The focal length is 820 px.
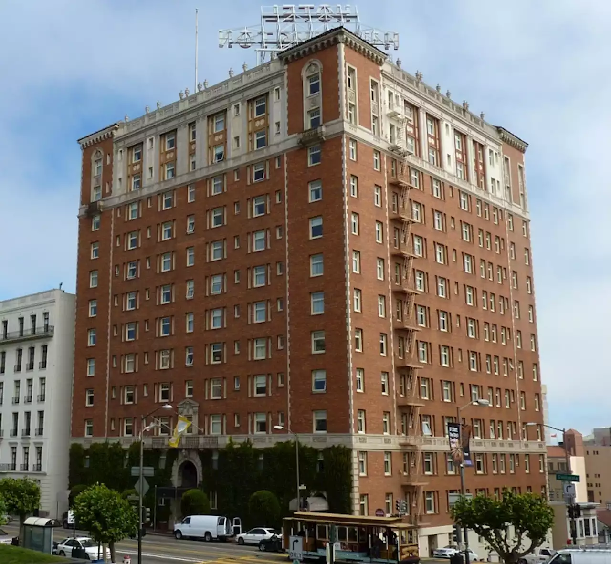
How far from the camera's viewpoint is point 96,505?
168ft

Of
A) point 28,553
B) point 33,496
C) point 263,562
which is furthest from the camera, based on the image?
point 33,496

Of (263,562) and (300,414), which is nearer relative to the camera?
(263,562)

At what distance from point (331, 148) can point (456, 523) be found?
37260 mm

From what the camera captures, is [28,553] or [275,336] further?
[275,336]

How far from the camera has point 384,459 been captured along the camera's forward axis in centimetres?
7375

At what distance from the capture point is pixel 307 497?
2837 inches

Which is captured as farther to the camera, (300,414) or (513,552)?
(300,414)

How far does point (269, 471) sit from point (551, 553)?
25.4m

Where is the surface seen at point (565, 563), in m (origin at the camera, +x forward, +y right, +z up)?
(41.38, 13.11, -14.20)

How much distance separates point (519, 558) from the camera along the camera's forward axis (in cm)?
5912

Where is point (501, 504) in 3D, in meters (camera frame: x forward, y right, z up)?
(51.84, 12.39, -14.05)

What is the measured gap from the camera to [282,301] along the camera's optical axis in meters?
78.6

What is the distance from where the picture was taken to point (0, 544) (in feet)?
156

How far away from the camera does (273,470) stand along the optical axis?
75312 millimetres

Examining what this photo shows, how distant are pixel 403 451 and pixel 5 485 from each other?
34982mm

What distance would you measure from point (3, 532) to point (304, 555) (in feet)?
104

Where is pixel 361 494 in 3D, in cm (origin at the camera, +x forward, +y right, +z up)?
(7044, 482, -1826)

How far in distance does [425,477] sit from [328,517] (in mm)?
26173

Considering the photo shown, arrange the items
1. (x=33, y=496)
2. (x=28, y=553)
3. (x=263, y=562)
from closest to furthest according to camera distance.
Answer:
1. (x=28, y=553)
2. (x=263, y=562)
3. (x=33, y=496)

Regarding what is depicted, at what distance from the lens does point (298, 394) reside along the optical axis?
75.1 metres

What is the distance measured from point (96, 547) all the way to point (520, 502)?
30481 mm

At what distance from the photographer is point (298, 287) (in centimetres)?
7712
